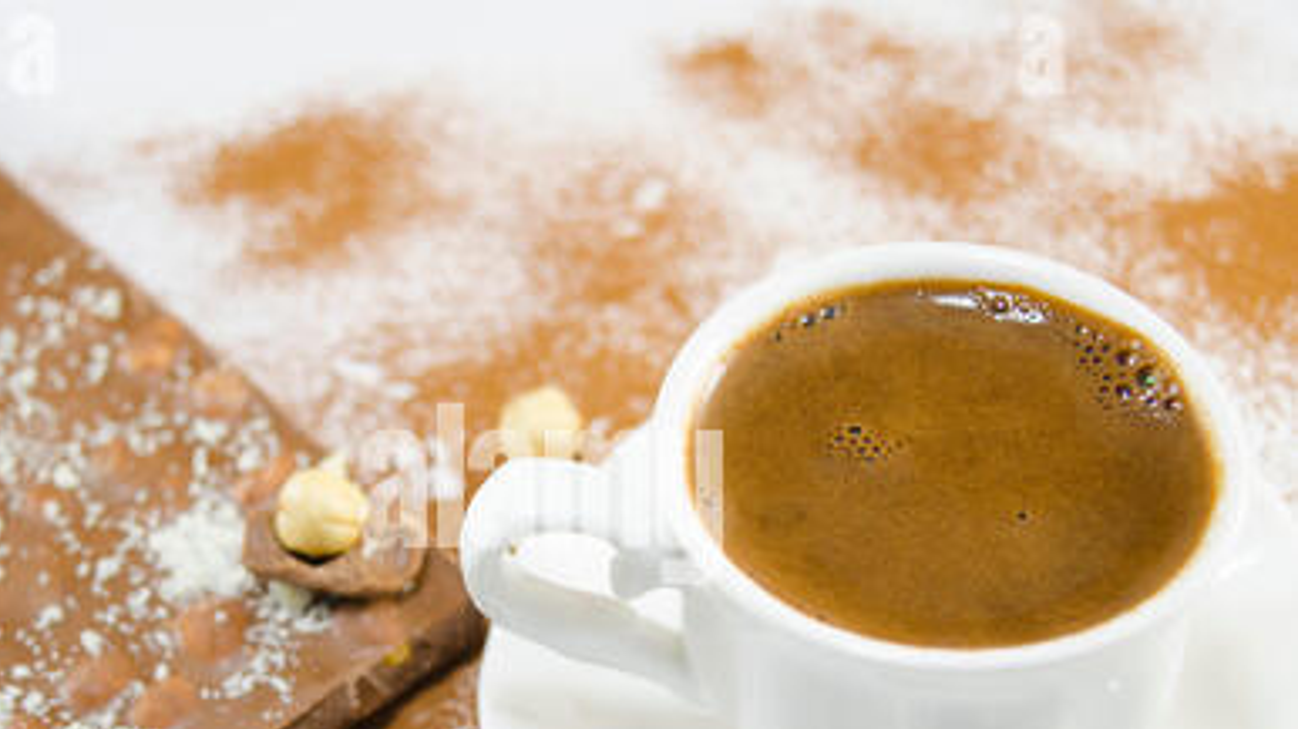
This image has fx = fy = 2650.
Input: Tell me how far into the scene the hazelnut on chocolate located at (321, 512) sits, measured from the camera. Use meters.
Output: 0.34
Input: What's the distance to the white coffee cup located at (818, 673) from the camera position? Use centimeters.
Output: 27
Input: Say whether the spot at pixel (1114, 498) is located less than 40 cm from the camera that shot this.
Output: yep
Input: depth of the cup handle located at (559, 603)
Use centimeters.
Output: 29
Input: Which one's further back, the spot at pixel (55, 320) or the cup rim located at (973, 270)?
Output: spot at pixel (55, 320)
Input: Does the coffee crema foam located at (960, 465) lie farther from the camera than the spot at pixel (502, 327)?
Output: nope
